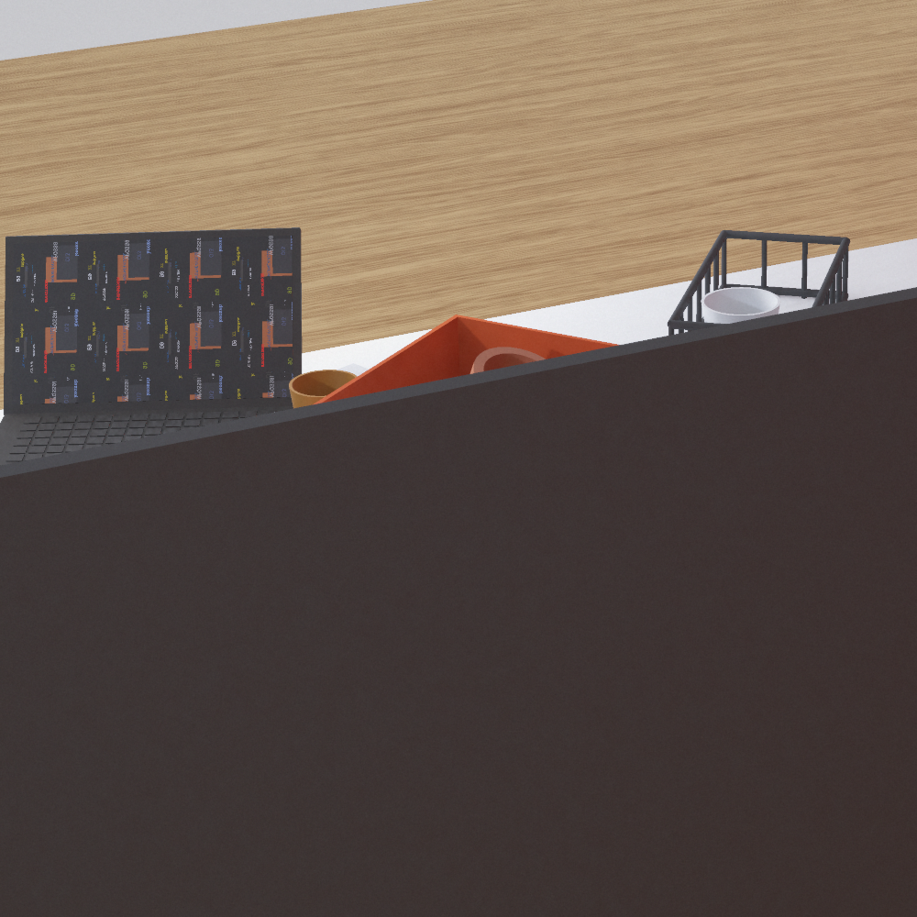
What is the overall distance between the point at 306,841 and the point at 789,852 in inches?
17.64

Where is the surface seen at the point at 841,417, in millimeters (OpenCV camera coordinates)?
(303, -32, 1936)

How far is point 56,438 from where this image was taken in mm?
2517

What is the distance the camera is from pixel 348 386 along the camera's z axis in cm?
233.7

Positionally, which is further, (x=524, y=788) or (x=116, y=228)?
(x=116, y=228)

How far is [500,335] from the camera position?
8.109ft

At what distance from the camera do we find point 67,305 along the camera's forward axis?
260.1 cm

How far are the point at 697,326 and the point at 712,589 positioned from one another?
663 mm

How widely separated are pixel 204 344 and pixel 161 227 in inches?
111.50

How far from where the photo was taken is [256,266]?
260.0 centimetres

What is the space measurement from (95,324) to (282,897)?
0.882 metres

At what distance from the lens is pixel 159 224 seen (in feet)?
17.685

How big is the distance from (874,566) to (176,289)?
914 mm

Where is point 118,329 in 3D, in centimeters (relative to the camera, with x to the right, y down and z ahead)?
(-36.1, -13.7, 259.4)

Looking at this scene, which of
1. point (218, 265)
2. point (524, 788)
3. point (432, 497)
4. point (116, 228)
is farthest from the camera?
point (116, 228)

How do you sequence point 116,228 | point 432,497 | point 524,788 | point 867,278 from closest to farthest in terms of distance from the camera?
1. point 432,497
2. point 524,788
3. point 867,278
4. point 116,228

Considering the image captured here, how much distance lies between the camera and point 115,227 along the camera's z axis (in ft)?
17.650

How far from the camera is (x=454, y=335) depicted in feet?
8.179

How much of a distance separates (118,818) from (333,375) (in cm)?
74.3

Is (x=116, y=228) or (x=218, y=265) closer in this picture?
(x=218, y=265)

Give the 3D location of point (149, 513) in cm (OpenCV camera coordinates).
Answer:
(-21.9, 3.9, 173.4)

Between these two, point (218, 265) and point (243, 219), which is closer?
point (218, 265)

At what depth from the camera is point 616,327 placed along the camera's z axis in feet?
9.092
